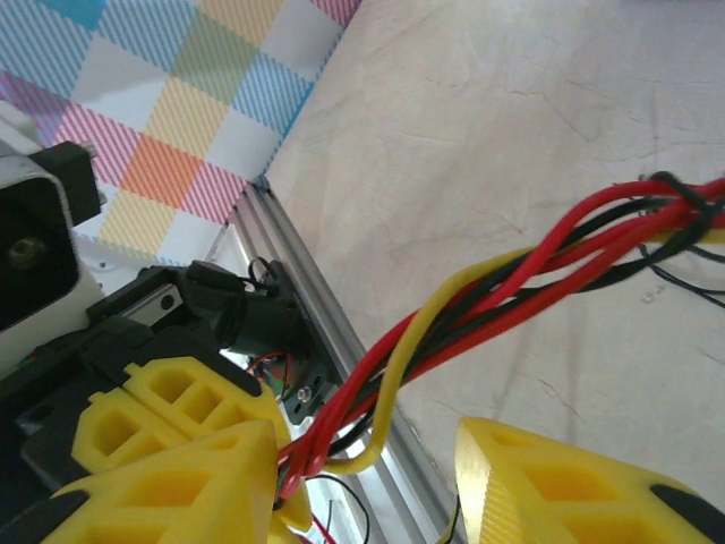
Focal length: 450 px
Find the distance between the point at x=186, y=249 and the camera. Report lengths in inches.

28.3 inches

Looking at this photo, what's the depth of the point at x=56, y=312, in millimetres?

141 millimetres

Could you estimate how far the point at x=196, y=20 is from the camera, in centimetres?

55.3 centimetres

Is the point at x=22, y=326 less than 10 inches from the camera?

yes

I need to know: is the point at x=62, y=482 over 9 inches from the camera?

no

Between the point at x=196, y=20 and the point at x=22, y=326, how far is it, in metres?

0.545 metres

